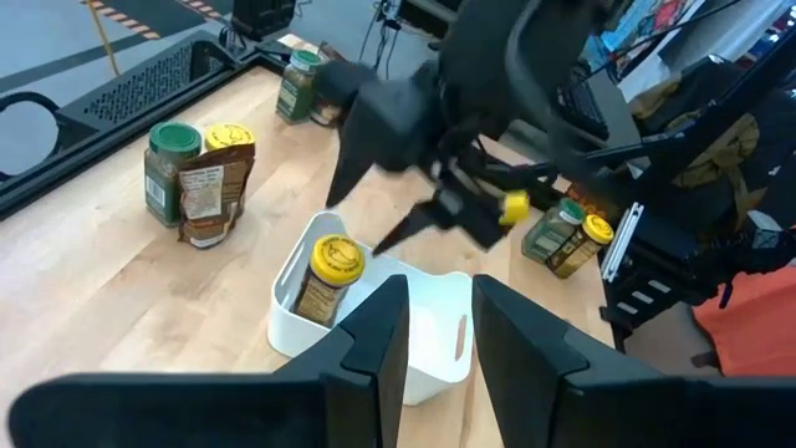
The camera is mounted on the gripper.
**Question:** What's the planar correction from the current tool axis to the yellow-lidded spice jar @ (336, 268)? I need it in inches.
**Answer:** 2.6 in left; 3.7 in down.

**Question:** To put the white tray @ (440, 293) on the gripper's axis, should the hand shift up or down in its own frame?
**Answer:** Down.

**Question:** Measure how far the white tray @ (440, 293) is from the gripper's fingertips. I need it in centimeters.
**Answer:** 37.5 cm.

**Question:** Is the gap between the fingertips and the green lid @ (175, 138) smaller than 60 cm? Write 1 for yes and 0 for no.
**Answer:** 1

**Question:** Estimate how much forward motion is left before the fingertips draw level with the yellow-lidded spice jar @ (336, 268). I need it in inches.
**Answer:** 8.5 in.

